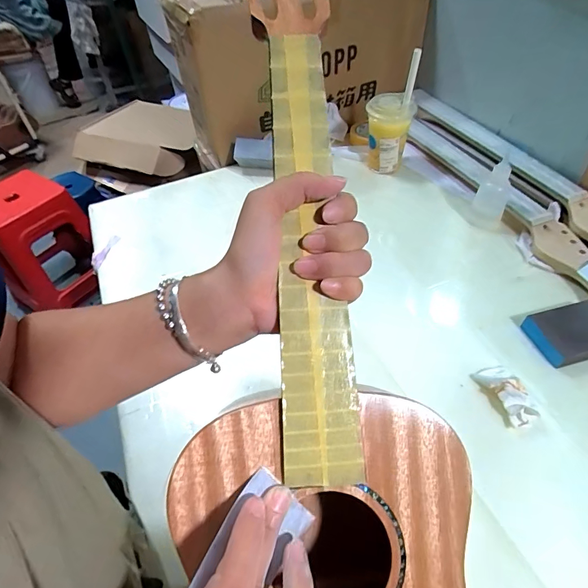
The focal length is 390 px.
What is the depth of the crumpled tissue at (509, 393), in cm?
44.4
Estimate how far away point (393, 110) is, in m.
0.69
